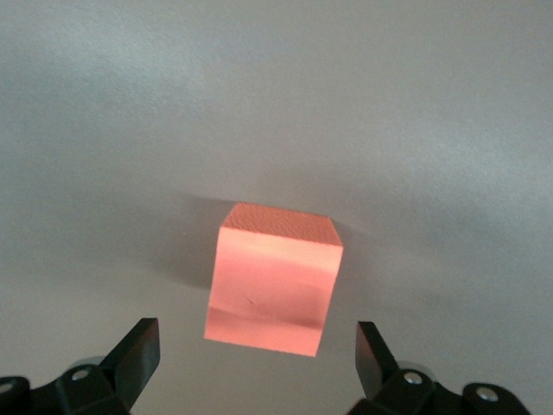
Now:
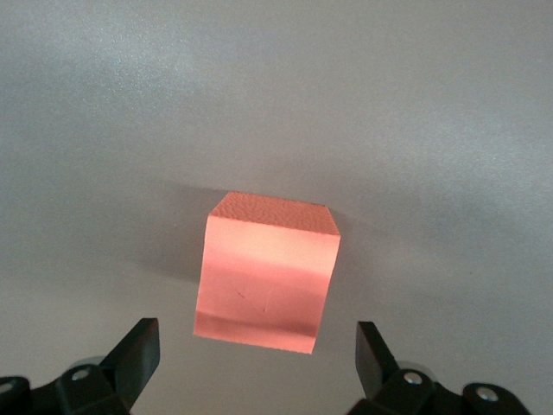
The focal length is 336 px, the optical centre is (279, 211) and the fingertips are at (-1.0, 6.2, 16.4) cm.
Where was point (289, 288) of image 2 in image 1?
[294, 295]
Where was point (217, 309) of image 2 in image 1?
[227, 314]
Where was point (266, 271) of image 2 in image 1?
[273, 279]
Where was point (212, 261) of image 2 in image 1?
[222, 269]
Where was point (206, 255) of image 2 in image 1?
[217, 264]
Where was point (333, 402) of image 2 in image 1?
[333, 402]
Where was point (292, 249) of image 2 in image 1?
[298, 258]
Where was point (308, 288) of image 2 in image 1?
[312, 295]
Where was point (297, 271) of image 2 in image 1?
[302, 279]
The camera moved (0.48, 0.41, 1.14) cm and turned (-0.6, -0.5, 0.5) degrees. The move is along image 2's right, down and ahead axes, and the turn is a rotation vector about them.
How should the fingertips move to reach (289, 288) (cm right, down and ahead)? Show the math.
Same point in image 1: (294, 295)
Lens distortion: small
Corrected for the turn = (294, 295) rotated by (0.6, 0.5, -0.5) degrees = (298, 291)
Disparity in x = 298 - 289 = 9 px, too small to triangulate
Depth by eye ~ 15.4 cm
Right of the camera = (x - centre x) * depth / focal length = (289 - 279) * 15.4 / 336 = 0.5 cm
Down from the camera = (y - centre y) * depth / focal length = (288 - 211) * 15.4 / 336 = 3.5 cm
Offset = (right, down, depth) - fingertips = (0.5, 3.5, 15.4) - (-1.0, 6.2, 16.4) = (1.5, -2.7, -1.0) cm
Between the fingers? no
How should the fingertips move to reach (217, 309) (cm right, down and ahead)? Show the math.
Same point in image 1: (227, 314)
Lens distortion: small
Corrected for the turn = (227, 314) rotated by (0.6, 0.5, -0.5) degrees = (231, 310)
Disparity in x = 231 - 217 = 14 px
Pixels from centre = 231 - 279 = -48 px
Depth = (focal length * move right - pixels from centre * move ahead) / disparity = (336 * 0.48 - (-48) * 1.14) / 14 = (161.28 - (-54.72)) / 14 = 216 / 14 = 15.4 cm
Right of the camera = (x - centre x) * depth / focal length = (217 - 279) * 15.4 / 336 = -2.8 cm
Down from the camera = (y - centre y) * depth / focal length = (309 - 211) * 15.4 / 336 = 4.5 cm
Offset = (right, down, depth) - fingertips = (-2.8, 4.5, 15.4) - (-1.0, 6.2, 16.4) = (-1.8, -1.7, -1.0) cm
Between the fingers? maybe
